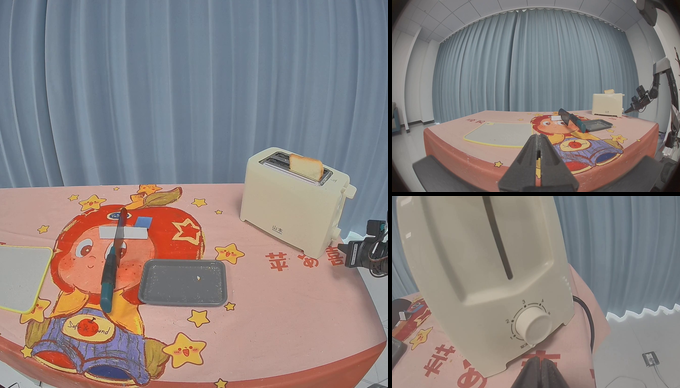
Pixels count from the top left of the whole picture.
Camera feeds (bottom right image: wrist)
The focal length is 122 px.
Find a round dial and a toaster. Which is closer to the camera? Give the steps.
Round dial: at (536, 325), depth ≈ 9.1 cm
Toaster: at (480, 253), depth ≈ 7.0 cm
Comparison: 7.0 < 9.1
Closer to the camera: toaster
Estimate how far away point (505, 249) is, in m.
0.080
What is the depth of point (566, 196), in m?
0.647
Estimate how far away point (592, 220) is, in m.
0.703
